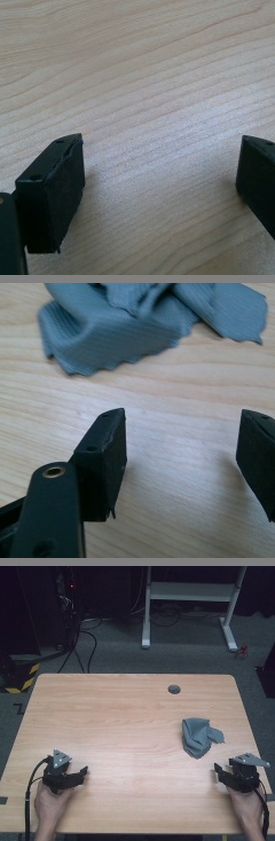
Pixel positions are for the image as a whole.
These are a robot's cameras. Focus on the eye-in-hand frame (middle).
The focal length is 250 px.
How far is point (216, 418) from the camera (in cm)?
12.4
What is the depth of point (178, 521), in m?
0.099
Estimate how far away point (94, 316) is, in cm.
12.6
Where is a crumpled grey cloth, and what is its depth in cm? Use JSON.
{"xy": [137, 322], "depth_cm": 13.1}
